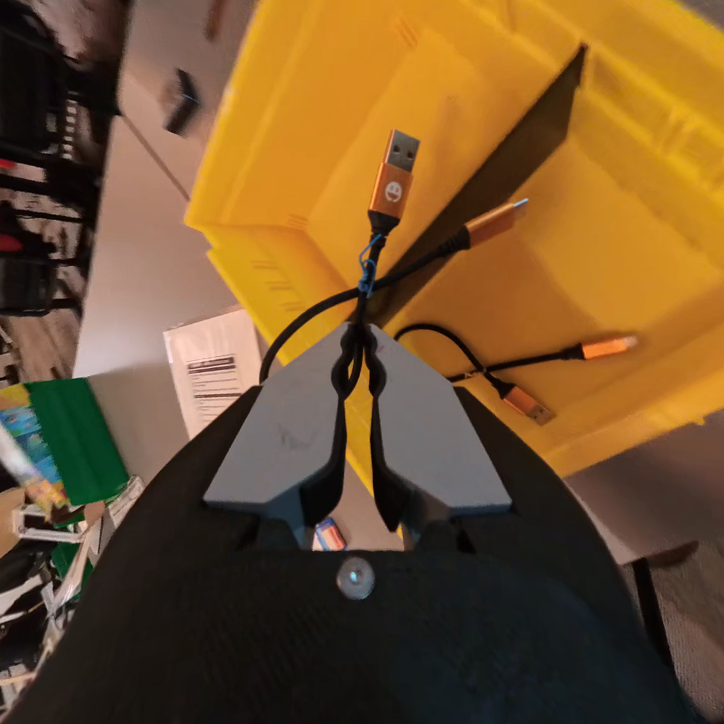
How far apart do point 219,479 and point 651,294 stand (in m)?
0.23

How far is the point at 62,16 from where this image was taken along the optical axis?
6.205ft

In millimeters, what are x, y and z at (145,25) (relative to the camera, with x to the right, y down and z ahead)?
(-266, -413, 377)

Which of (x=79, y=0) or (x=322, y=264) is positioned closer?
(x=322, y=264)

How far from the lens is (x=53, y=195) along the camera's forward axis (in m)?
2.01

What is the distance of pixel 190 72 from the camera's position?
13.82 inches

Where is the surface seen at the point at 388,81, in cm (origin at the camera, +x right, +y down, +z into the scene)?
(1.9, -20.8, 23.1)

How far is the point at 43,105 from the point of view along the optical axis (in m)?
1.36

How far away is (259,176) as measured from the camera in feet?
0.78

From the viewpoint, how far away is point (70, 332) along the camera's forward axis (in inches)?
116.77

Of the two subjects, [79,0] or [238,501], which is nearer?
[238,501]

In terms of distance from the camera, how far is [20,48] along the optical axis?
3.950 ft

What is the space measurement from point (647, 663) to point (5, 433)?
91.7 cm

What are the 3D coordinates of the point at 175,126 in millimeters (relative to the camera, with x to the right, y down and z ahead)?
(-226, -284, 374)

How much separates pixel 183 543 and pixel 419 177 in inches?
10.21

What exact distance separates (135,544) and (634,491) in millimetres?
264

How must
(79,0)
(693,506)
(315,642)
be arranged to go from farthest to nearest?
(79,0) > (693,506) > (315,642)

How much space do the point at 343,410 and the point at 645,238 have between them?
204mm

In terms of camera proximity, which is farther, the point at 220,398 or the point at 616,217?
the point at 220,398

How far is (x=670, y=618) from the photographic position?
0.85 meters

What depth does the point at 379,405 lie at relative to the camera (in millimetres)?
89

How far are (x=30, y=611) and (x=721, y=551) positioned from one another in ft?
16.95

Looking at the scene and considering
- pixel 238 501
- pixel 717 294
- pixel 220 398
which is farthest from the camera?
pixel 220 398
